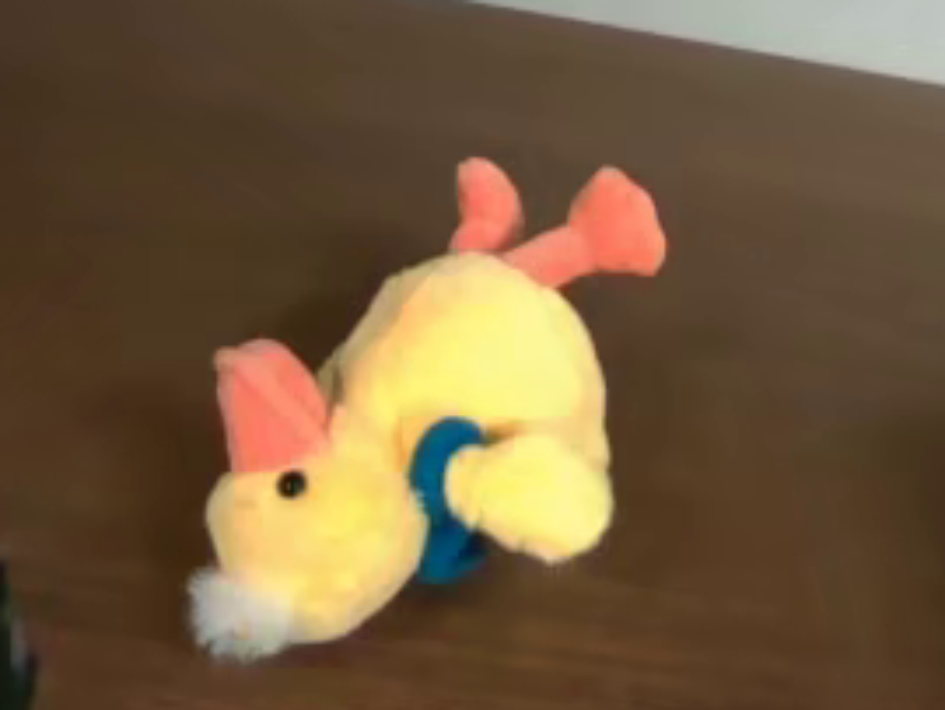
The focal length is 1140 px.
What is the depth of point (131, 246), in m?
0.389
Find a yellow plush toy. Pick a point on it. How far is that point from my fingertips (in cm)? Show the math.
Where the fingertips would meet: pixel (563, 611), depth ≈ 9.5 cm
Yellow plush toy: pixel (425, 449), depth ≈ 26.7 cm
Forward = object depth - fingertip depth = 26.7 - 9.5 = 17.2 cm
Right of the fingertips ≈ -3.4 cm
Down from the fingertips ≈ 2.3 cm
Straight-line distance = √(forward² + right² + down²) = √(17.2² + (-3.4)² + 2.3²) = 17.7 cm
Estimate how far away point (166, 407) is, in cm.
32.7
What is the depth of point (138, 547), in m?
0.285
